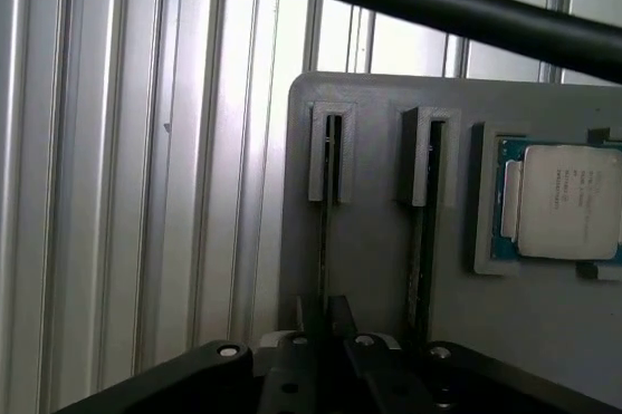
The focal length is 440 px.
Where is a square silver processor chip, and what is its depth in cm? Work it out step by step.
Position in the image: (573, 184)
Opposite edges: (566, 259), (575, 147)
Apparent size = √((575 - 566)² + (259 - 147)²) = 112 px
Real size ≈ 4.2 cm
Distance from the camera = focal length × real size / apparent size = 440 × 4.2 / 112 = 16.5 cm
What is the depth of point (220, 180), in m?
0.184
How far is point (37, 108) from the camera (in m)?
0.184
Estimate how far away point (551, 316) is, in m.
0.177
